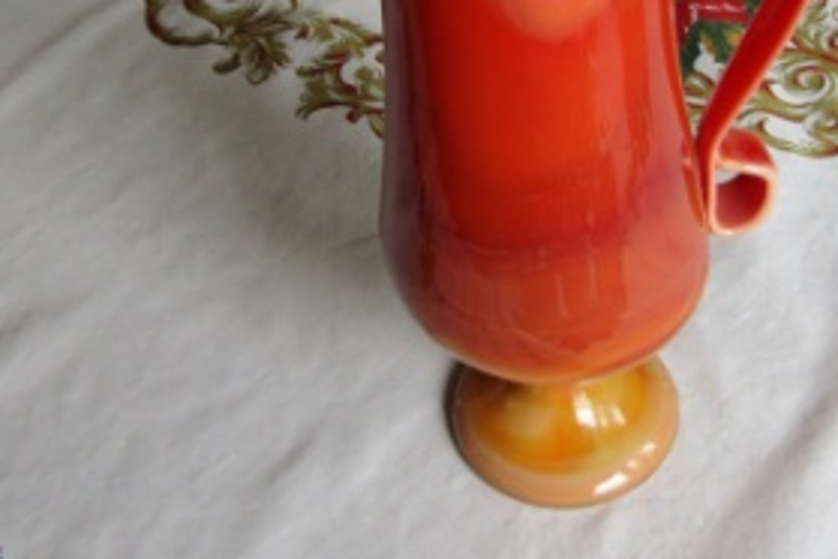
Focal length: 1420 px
Camera-wise, the spot at [662, 229] or the spot at [172, 91], which is closer?
[a] the spot at [662, 229] [b] the spot at [172, 91]
a
What's the distance between the pitcher pedestal base @ [566, 434] and the pitcher handle @ [779, 13]?
[a] 4 inches [b] 7 inches [c] 2 inches [d] 14 inches
b
Guess how far the pitcher pedestal base @ [566, 434] is from the lens.
[a] 22 inches [b] 15 inches
a
